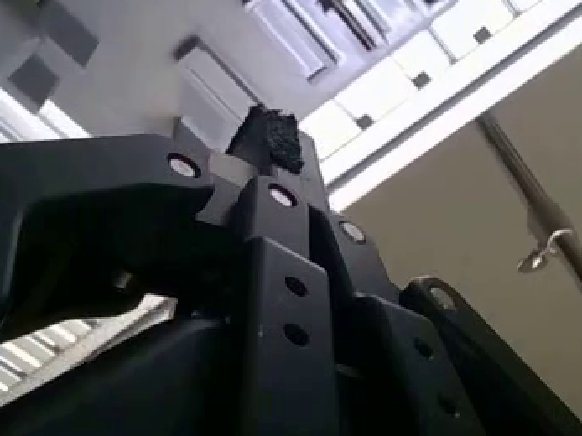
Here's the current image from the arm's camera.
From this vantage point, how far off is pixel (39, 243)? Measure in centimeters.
approximately 8.9 cm

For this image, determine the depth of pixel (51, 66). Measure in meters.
approximately 0.344 m

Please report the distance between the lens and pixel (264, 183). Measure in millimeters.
approximately 120 mm

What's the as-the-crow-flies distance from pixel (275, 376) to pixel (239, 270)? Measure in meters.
approximately 0.024 m

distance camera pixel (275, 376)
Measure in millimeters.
approximately 75 mm

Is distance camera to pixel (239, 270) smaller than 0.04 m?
no

